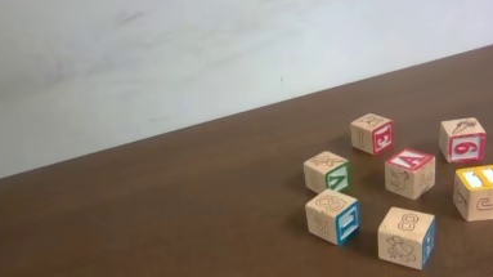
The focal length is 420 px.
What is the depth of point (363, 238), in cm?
34.2
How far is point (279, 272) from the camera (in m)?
0.334
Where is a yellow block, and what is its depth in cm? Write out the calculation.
Location: (482, 192)
Edge pixels: (483, 166), (483, 219)
Size in the image = 219 - 166 = 53 px
Actual size: about 4.2 cm
Depth = focal length * actual size / size in the image = 420 * 4.2 / 53 = 33.3 cm
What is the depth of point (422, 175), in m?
0.357
